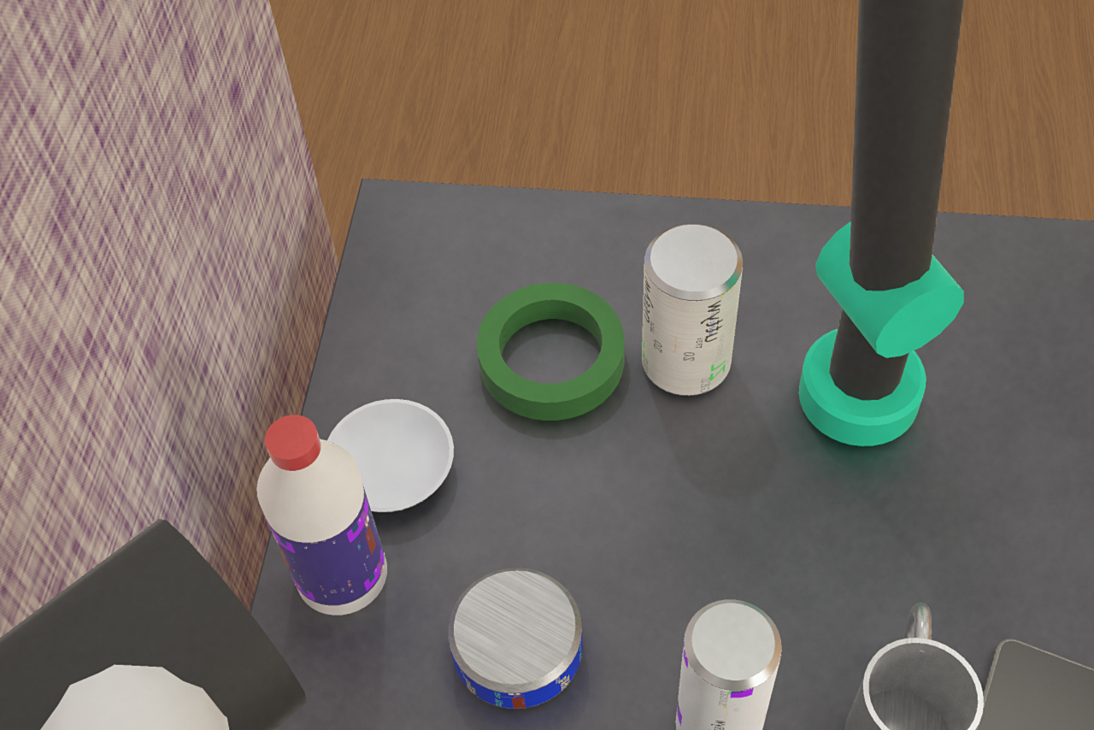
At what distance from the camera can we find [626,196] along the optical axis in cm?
110.4

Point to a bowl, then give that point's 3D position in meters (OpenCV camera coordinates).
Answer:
(397, 451), at (-0.107, 0.062, 0.968)

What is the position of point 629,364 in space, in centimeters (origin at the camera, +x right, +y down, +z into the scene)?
(6.1, 0.0, 100.8)

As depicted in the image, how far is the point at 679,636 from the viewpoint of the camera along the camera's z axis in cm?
88.3

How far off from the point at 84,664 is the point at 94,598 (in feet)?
0.083

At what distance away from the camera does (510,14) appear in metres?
2.390

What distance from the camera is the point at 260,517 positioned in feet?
3.485

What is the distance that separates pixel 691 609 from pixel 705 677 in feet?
0.541

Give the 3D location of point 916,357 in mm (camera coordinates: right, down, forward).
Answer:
(262, -5, 959)

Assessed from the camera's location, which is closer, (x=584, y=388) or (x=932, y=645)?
(x=932, y=645)

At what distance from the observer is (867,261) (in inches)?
32.26

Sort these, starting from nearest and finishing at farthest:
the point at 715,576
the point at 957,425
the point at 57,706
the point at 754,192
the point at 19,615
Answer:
the point at 57,706 → the point at 19,615 → the point at 715,576 → the point at 957,425 → the point at 754,192

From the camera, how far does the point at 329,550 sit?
828 mm

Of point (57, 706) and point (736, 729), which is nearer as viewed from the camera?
point (57, 706)

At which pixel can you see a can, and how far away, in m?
(515, 638), 0.850 m

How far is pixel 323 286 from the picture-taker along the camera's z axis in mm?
1199

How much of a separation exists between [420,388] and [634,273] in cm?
19.3

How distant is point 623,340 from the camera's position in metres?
0.991

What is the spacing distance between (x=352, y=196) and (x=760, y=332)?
1.256 m
